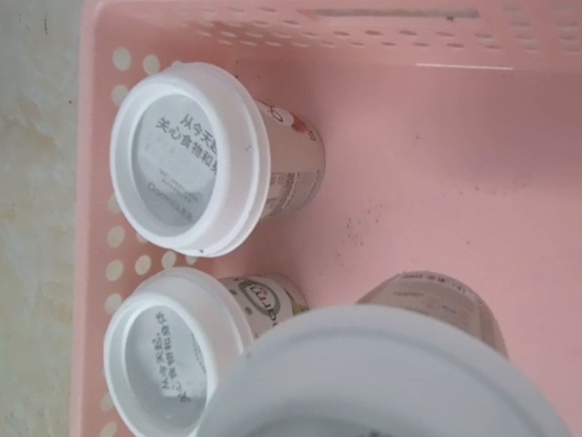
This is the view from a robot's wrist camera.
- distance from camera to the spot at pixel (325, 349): 87 mm.
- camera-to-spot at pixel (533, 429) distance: 78 mm.
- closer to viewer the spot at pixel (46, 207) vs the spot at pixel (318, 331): The spot at pixel (318, 331).
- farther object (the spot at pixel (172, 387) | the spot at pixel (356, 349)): The spot at pixel (172, 387).
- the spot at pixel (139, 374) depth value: 241 mm.
